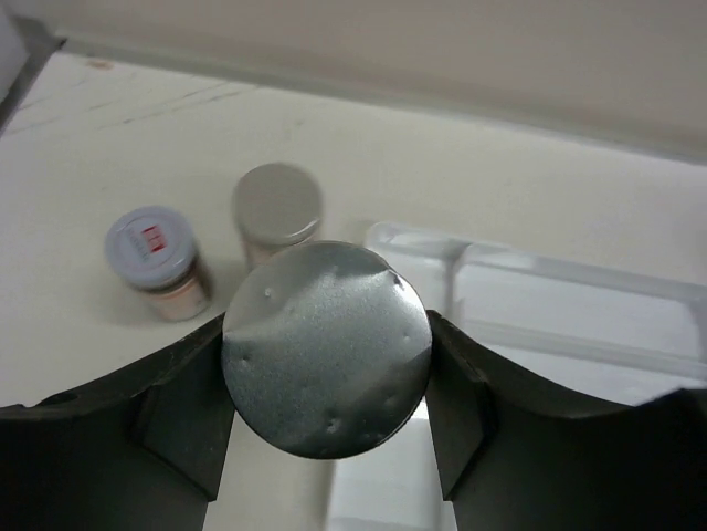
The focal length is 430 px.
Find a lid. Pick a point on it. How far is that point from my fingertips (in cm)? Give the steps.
Where the fingertips would meet: pixel (331, 319), depth ≈ 14.9 cm
Lid: pixel (150, 246), depth ≈ 31.0 cm
Forward = object depth - fingertip depth = 31.0 - 14.9 = 16.1 cm
Right of the fingertips ≈ -13.6 cm
Down from the fingertips ≈ -3.5 cm
Distance = √(forward² + right² + down²) = √(16.1² + (-13.6)² + (-3.5)²) = 21.4 cm
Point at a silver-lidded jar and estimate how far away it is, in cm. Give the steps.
Location: (276, 205)
Edges: (235, 224), (320, 197)
Size in pixels = √((320 - 235)² + (224 - 197)²) = 89 px
Real size ≈ 5.6 cm
Distance from the camera = focal length · real size / size in pixels = 430 · 5.6 / 89 = 27.1 cm
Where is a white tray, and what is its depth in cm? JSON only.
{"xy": [616, 336], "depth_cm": 41.8}
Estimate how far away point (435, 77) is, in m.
0.510
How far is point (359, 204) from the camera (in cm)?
45.5
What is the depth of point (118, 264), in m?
0.302
